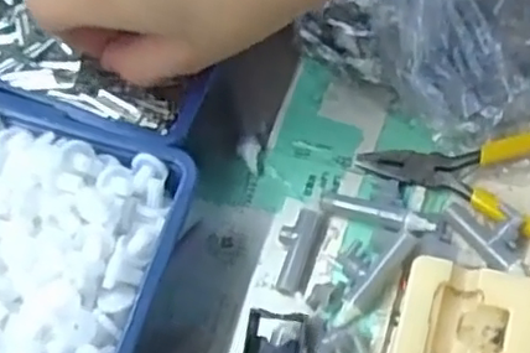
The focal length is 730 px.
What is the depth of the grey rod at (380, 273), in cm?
29.5
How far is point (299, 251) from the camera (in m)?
0.305
